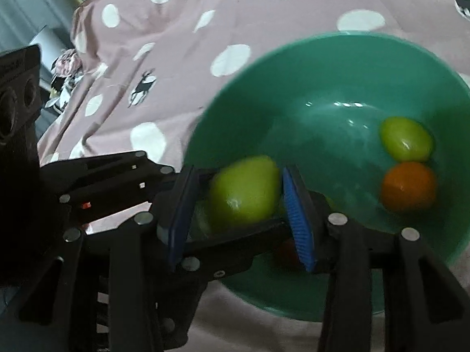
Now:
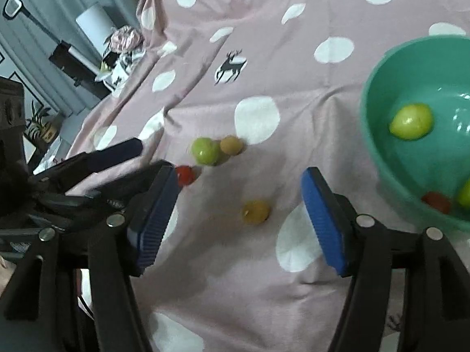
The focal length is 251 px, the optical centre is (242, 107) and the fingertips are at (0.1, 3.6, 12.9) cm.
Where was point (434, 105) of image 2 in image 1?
[322, 120]
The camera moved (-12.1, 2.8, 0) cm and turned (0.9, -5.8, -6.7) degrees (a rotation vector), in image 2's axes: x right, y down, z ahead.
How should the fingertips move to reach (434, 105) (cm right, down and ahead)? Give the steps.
Match in image 1: (322, 120)
Lens distortion: too large to triangulate
Depth by eye ~ 22.2 cm
Right of the camera ~ 21.8 cm
Down from the camera ~ -0.2 cm
Offset = (right, down, depth) - fingertips = (21.8, -0.2, 22.2) - (0.1, 3.6, 12.9) = (21.7, -3.8, 9.3) cm
Between the fingers? no
